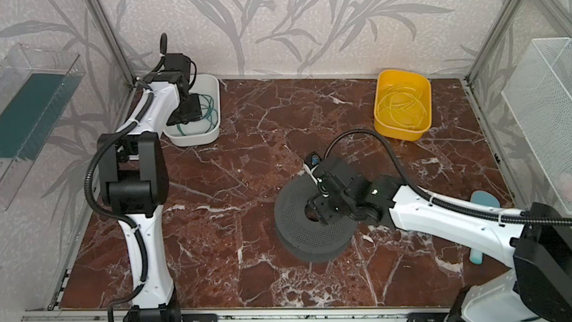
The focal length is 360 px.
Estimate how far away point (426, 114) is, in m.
1.062
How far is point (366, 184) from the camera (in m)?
0.658
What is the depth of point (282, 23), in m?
1.121
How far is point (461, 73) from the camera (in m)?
1.274
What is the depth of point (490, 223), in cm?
47.6
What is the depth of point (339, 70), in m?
1.262
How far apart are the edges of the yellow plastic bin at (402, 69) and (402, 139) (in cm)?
25.0
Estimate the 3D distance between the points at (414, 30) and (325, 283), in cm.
79.5
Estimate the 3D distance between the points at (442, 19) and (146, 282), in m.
1.053
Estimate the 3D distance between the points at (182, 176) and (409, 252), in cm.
62.0
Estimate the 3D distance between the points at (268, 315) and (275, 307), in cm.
2.3
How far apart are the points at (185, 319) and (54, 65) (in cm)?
67.7
